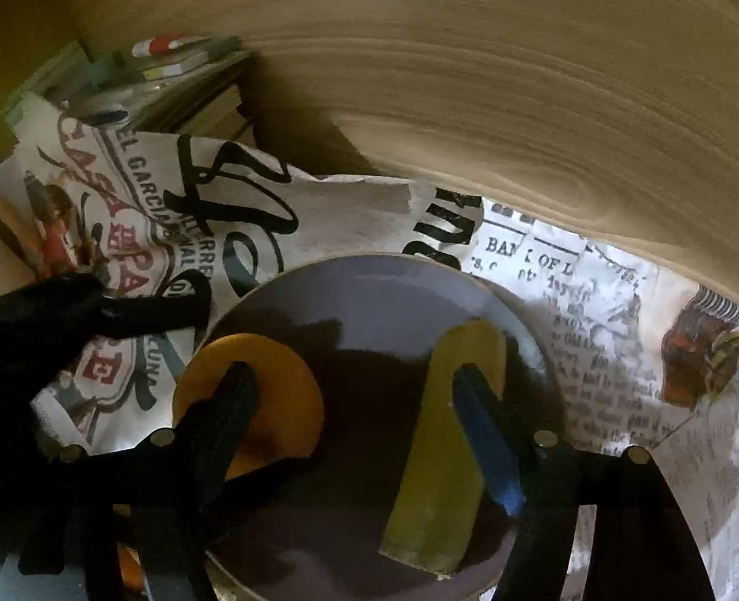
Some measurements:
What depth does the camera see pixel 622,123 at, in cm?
12.1 centimetres
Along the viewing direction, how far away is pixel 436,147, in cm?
19.8 centimetres
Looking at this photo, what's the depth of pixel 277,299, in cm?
19.2 centimetres
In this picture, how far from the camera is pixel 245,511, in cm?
13.8 centimetres
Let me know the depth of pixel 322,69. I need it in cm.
18.1 centimetres
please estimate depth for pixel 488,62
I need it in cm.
13.5 centimetres
